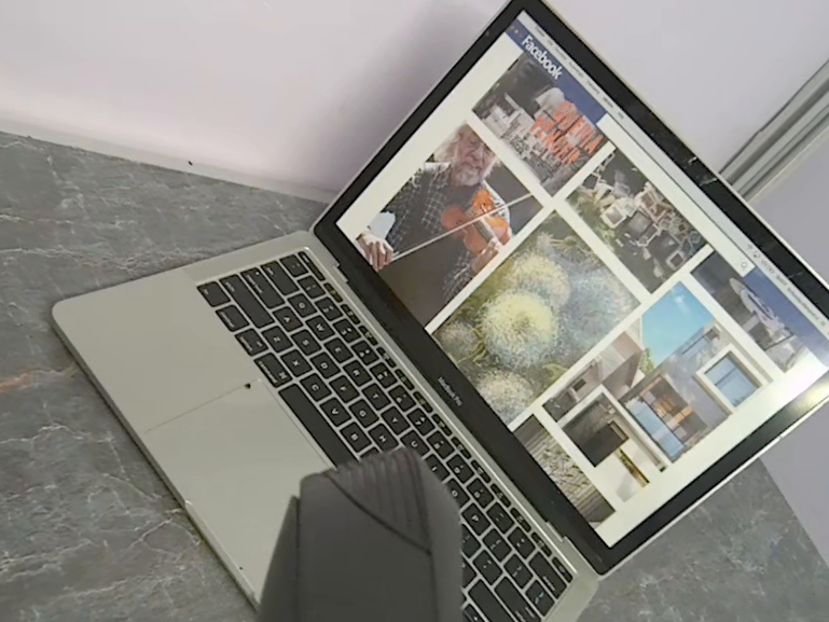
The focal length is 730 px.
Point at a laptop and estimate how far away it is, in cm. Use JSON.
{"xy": [535, 309], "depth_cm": 48.0}
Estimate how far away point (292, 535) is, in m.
0.08
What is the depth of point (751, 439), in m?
0.44
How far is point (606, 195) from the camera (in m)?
0.46
